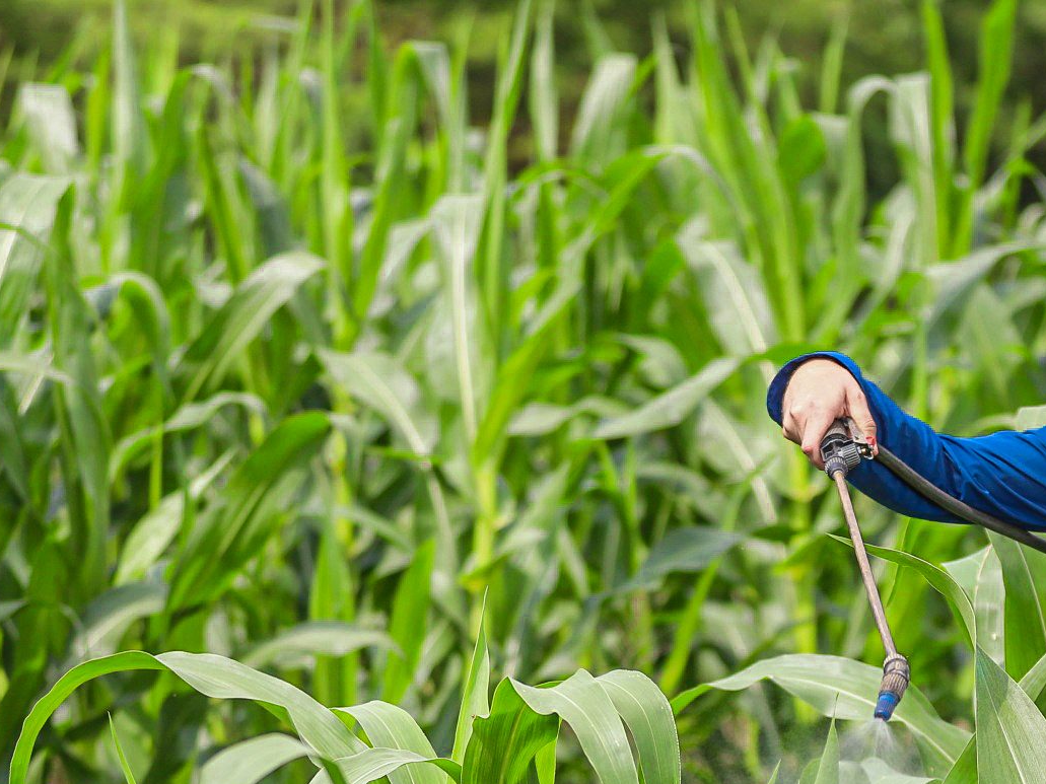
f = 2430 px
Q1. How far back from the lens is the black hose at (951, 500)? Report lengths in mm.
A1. Roughly 2605 millimetres.

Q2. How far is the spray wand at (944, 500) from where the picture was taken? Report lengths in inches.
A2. Roughly 102 inches.

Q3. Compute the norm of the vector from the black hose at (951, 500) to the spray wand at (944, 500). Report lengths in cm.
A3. Roughly 1 centimetre.

